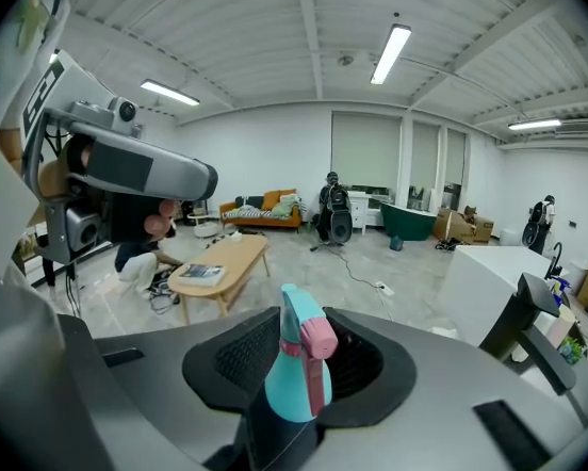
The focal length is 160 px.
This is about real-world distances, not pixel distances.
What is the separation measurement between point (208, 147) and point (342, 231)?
136.61 inches

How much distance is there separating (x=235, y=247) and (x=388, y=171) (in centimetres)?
325.1

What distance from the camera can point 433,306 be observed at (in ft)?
3.629

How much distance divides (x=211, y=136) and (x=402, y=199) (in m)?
4.402

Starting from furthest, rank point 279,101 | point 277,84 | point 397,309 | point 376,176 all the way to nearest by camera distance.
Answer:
point 376,176
point 279,101
point 277,84
point 397,309

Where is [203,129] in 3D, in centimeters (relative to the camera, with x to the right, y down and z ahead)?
(-210.8, -244.4, 306.8)

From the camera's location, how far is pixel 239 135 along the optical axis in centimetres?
302.7

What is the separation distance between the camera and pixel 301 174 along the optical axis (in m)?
3.105

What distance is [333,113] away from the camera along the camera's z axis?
105.36 inches

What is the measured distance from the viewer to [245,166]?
127.25 inches

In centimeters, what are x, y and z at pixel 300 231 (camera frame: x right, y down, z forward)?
(12.7, -6.8, 293.3)

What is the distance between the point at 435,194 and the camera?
279.1cm

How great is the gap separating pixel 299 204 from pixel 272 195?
645 millimetres

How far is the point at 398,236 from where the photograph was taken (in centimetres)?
251.6

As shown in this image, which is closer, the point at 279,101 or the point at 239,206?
the point at 279,101

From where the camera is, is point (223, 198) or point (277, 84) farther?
point (223, 198)

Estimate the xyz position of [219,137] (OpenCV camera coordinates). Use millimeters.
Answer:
(-1662, -2159, 3091)

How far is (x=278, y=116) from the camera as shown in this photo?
2.789 metres

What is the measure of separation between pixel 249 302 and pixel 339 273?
958 mm

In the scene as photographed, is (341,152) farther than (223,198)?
No

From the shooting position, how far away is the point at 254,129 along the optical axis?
2943mm

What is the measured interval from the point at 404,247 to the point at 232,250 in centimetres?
247.7

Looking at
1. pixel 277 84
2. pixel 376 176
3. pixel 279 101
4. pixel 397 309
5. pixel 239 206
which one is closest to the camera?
pixel 397 309
